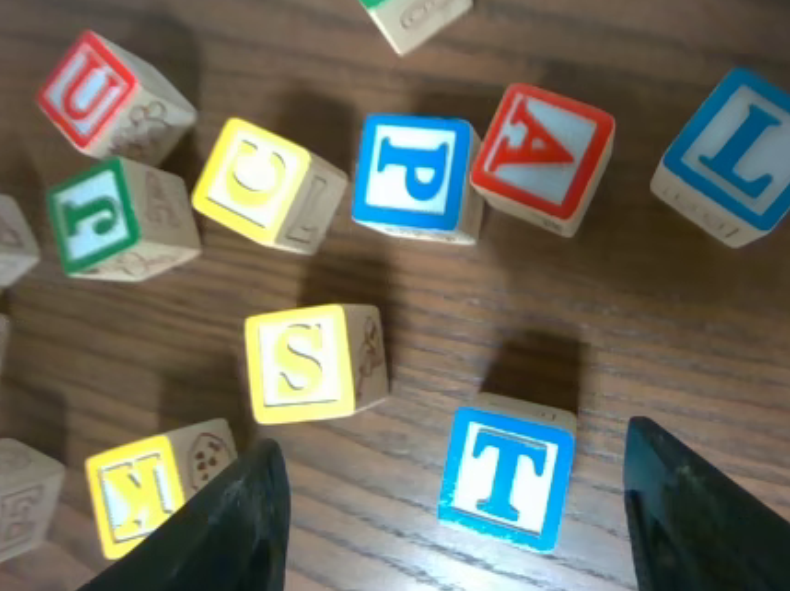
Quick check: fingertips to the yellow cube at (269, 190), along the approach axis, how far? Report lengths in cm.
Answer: around 9.1 cm
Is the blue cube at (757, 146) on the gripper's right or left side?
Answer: right
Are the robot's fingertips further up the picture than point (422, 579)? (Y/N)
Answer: Y
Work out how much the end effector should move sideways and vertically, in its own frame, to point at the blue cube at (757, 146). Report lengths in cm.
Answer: right: 7.5 cm, then up: 3.8 cm
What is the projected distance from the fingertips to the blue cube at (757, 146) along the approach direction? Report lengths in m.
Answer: around 0.068 m
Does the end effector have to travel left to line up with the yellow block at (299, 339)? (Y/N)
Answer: Y
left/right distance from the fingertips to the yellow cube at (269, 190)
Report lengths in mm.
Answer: left: 48 mm
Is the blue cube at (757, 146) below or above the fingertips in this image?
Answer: above
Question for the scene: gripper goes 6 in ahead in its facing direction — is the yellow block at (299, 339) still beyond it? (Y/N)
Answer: N
